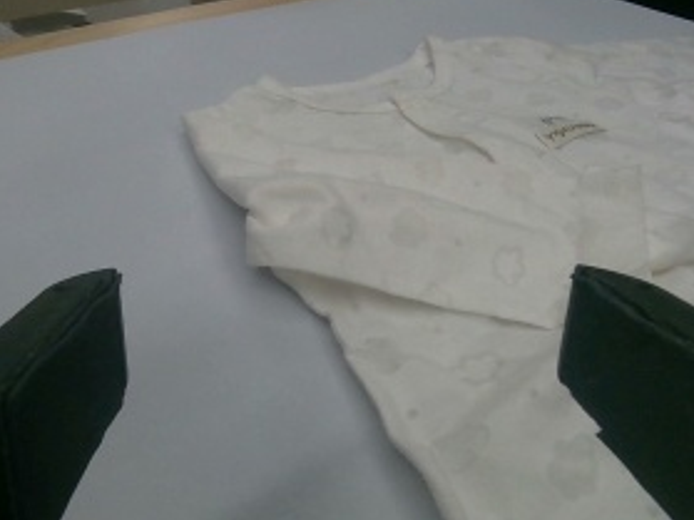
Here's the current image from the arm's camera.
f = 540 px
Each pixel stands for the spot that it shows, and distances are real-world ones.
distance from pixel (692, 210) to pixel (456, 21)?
The distance is about 24.0 cm.
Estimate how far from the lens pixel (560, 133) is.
It's roughly 28.7 cm from the lens.
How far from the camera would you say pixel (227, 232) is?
Approximately 21.0 cm.
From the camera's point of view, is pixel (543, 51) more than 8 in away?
Yes.
